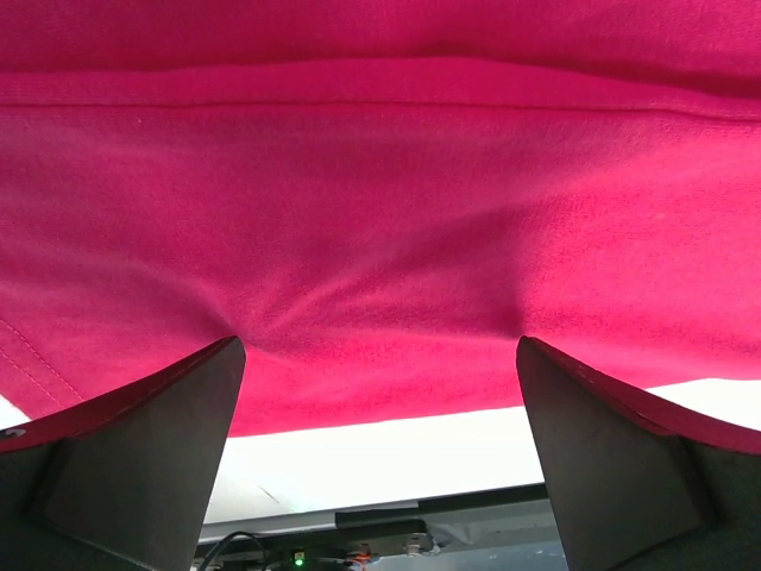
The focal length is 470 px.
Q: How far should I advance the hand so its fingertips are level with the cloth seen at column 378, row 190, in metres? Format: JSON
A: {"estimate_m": 0.006}
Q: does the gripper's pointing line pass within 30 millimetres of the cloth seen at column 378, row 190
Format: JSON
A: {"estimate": false}
